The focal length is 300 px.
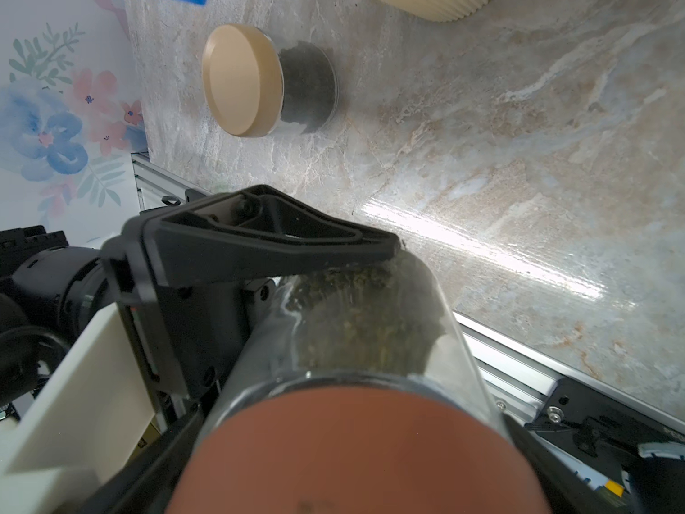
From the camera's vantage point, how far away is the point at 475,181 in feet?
0.912

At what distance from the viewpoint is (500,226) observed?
0.277m

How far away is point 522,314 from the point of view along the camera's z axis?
0.289 meters

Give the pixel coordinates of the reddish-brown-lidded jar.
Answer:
(451, 341)

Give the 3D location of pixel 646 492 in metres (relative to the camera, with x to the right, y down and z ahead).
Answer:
(0.229, 0.165, 0.222)

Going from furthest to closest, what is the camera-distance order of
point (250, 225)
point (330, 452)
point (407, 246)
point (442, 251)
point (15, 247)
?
point (407, 246) > point (442, 251) > point (15, 247) > point (250, 225) > point (330, 452)

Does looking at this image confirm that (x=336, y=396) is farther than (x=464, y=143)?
No

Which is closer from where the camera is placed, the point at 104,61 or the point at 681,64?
the point at 681,64

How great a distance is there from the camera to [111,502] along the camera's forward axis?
6.4cm

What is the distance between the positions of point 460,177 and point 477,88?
71mm

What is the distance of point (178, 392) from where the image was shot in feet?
0.413

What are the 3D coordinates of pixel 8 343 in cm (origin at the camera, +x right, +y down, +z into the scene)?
(-13.9, 3.4, 13.0)

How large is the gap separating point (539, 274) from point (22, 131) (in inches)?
31.49

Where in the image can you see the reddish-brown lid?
(358, 464)

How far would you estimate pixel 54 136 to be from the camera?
0.565 m

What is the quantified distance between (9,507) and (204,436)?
0.041 meters

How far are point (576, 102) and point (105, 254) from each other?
30.2cm

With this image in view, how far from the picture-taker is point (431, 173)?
0.982ft

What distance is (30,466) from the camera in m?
0.075
